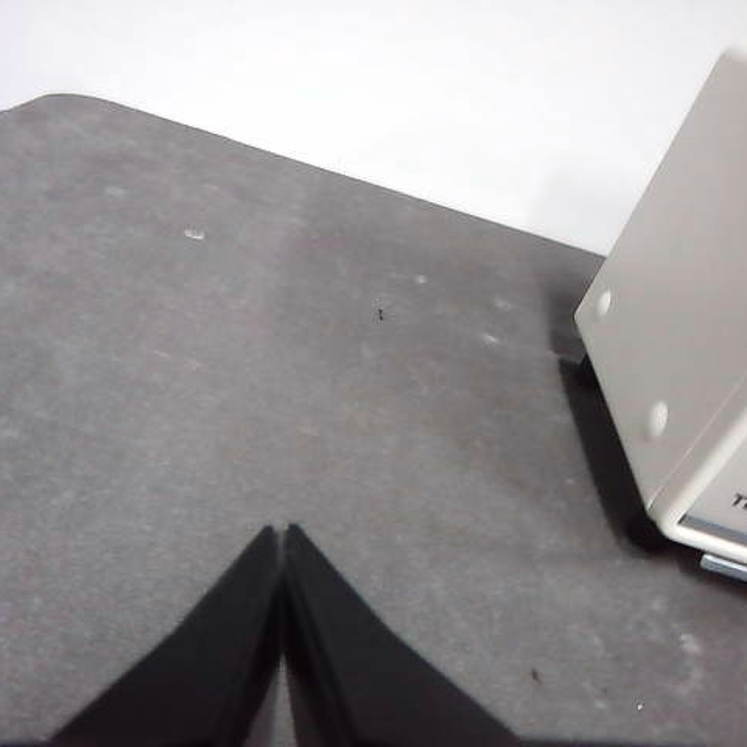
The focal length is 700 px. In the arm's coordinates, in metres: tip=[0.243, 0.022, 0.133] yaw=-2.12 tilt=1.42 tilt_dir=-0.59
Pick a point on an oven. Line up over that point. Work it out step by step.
Oven: at (691, 341)
Where the gripper would land: below the image
Offset right in the image ~ 0.196 m
Offset up in the image ~ 0.196 m
Image right, in the arm's axes = (cos(yaw), sin(yaw)) = (cos(-2.12), sin(-2.12)) = (-0.522, -0.853)
Image up, in the arm's axes = (-sin(yaw), cos(yaw)) = (0.853, -0.522)
Move = offset right * image right + offset up * image up = 0.196 * (-0.522, -0.853) + 0.196 * (0.853, -0.522) = (0.065, -0.270) m
Target = tip + move = (0.243, 0.022) + (0.065, -0.270) = (0.308, -0.248) m
Distance to move = sqrt(0.065**2 + (-0.270)**2) = 0.278 m
Already lined up (within 0.02 m)? 0.278 >= 0.02, so no
